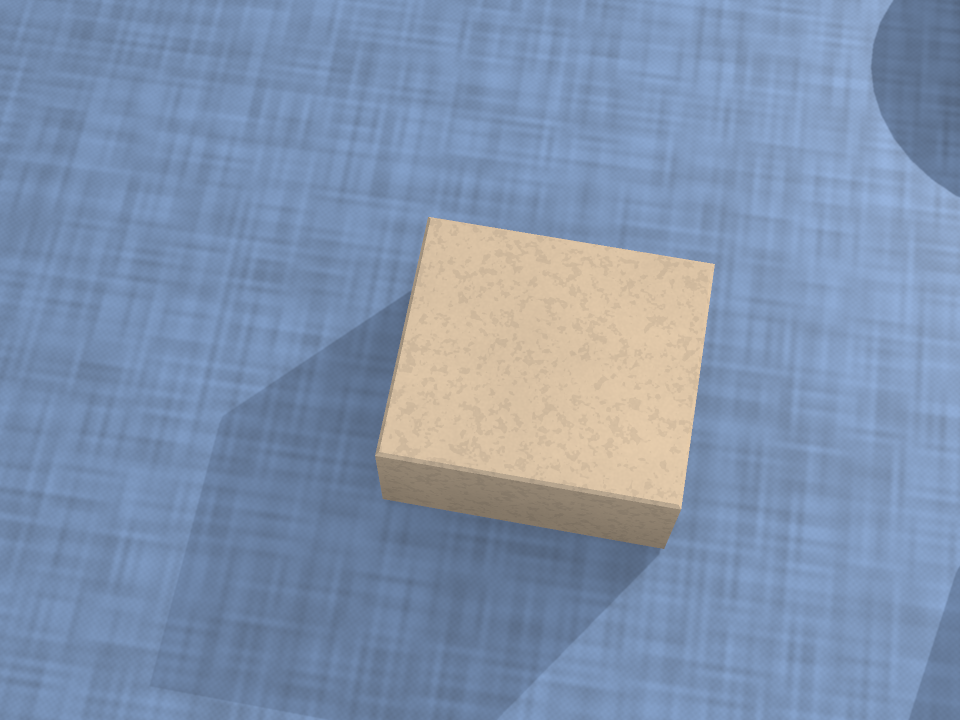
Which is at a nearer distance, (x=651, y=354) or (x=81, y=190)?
(x=651, y=354)

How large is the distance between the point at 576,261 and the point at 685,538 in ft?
0.238

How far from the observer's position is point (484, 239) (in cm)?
36.1

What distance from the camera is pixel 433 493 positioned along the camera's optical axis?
0.358 metres

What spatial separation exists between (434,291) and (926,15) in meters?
0.174

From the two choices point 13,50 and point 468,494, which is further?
point 13,50

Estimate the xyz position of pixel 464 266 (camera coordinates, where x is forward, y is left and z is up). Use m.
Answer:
(0.358, 0.004, 0.022)

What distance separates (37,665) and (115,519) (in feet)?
0.127

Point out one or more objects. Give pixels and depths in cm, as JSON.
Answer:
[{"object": "box", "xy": [546, 383], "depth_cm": 34.6}]

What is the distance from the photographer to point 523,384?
1.136 feet

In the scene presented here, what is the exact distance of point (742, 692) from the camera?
0.353m

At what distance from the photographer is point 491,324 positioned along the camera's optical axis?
0.352 meters

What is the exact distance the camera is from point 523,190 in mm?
404

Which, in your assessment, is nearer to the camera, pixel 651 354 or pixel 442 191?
pixel 651 354

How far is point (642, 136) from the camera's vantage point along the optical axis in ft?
1.348

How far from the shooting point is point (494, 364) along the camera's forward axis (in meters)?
0.348

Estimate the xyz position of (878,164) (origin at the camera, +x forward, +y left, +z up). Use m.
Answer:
(0.408, -0.107, 0.053)

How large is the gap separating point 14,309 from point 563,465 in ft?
0.500
